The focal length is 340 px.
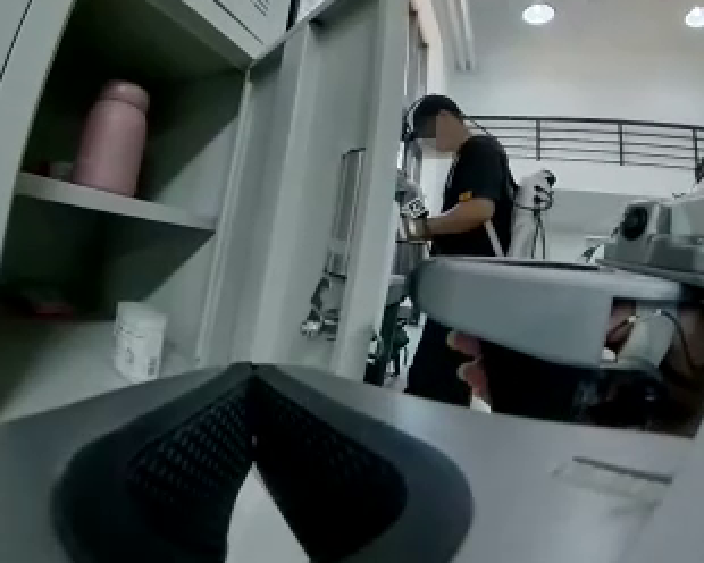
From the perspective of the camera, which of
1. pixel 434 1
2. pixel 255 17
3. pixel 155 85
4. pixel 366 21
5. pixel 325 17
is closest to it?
pixel 366 21

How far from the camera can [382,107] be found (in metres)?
0.202

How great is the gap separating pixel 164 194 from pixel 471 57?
24.042 ft

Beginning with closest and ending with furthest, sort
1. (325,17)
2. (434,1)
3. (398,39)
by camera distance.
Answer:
(398,39) → (325,17) → (434,1)

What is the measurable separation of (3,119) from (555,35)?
297.06 inches

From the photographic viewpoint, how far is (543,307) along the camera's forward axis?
0.394ft

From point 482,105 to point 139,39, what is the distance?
696.6cm

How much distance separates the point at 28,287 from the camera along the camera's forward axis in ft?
1.446

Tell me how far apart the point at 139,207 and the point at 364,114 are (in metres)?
0.255

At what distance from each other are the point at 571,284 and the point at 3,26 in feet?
1.134

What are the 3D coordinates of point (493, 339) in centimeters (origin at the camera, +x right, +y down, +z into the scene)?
(5.1, 2.2, 12.9)

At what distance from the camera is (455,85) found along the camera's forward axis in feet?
20.124

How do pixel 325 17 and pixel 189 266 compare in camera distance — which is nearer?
pixel 325 17

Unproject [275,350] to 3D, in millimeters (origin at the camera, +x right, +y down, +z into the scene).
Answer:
(-64, 62, 297)

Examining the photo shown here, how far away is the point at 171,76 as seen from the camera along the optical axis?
41.5 cm

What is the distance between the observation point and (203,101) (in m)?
0.451

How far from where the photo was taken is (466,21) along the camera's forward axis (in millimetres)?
5048

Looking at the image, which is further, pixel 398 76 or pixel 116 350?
pixel 116 350

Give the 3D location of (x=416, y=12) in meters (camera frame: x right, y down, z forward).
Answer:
(1.293, -4.175, 4.562)

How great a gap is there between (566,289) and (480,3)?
706.4cm

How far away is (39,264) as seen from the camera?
18.32 inches

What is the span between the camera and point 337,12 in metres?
0.258
